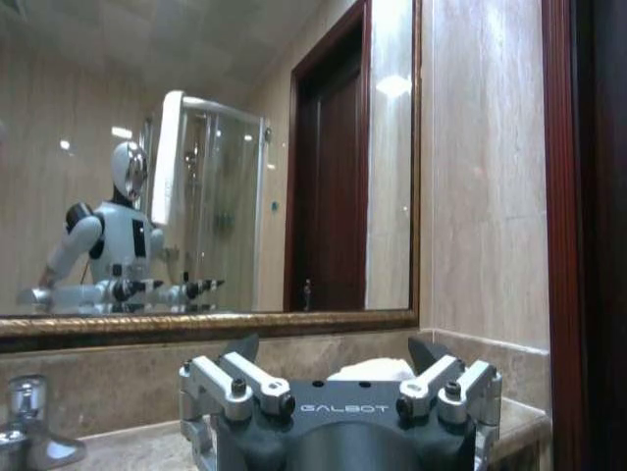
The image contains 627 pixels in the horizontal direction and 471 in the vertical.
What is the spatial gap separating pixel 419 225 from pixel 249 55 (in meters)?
0.665

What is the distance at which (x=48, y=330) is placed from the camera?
545mm

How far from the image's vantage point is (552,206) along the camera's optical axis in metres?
0.818

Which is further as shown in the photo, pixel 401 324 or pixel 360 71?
pixel 360 71

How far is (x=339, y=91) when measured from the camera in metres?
1.669

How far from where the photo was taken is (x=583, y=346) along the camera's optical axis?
74.9 cm

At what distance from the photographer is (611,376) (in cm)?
77.1

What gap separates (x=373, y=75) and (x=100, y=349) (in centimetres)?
128.5

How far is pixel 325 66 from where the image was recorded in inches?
70.81

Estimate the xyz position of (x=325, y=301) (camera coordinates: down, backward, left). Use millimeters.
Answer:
(247, -1592, -58)

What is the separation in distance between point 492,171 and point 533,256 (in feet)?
0.759

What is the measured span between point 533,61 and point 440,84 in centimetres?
31.0

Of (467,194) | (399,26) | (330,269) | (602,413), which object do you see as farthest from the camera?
(330,269)

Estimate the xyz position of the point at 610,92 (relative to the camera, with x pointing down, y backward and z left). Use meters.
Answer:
(-0.283, -0.833, -0.786)

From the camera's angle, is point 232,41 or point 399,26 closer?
point 232,41

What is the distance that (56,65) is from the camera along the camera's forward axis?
91.9 cm

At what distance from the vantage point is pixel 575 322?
76.0cm
